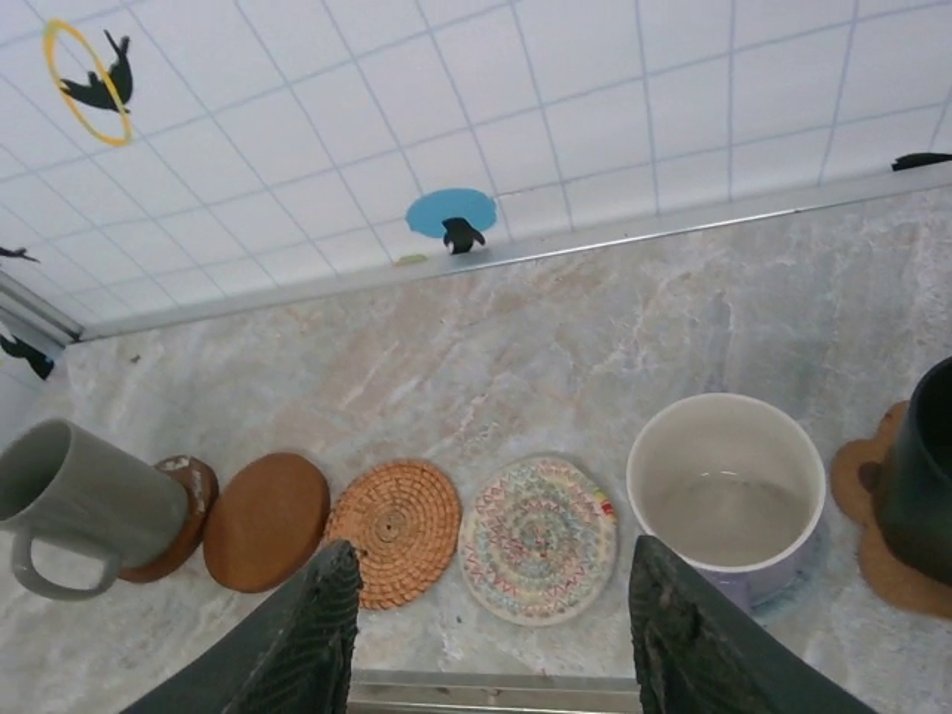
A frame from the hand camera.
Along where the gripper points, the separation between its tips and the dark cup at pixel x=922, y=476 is 12.9cm.
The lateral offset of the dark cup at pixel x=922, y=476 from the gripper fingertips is 18.3cm right.
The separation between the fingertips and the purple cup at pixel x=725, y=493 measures 29.0cm.
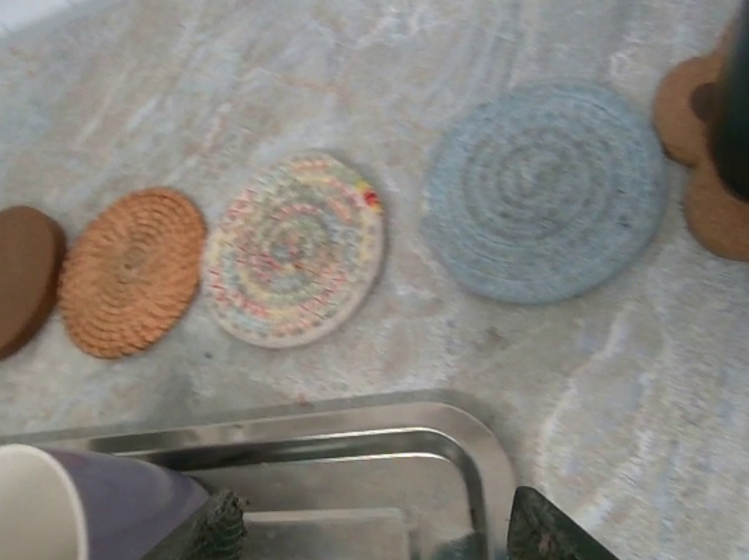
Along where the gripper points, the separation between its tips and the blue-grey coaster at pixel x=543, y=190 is 17.0cm.
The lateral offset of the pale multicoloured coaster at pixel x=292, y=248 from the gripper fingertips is 4.1cm left.
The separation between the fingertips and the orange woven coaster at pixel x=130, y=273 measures 27.1cm.
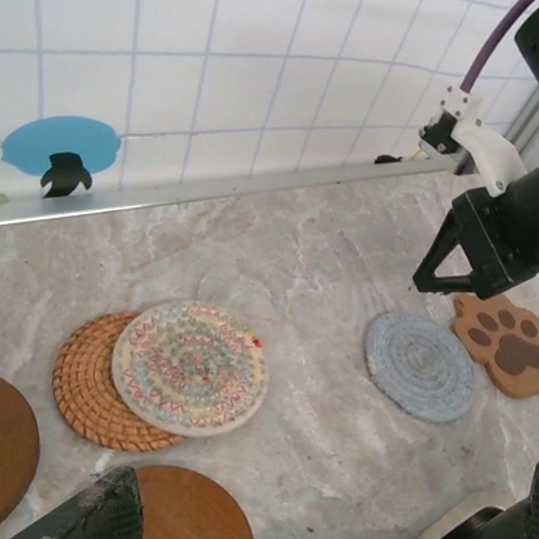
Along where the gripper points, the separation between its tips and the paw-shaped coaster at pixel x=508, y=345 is 35.3cm.
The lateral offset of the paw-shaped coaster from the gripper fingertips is 17.0cm right.
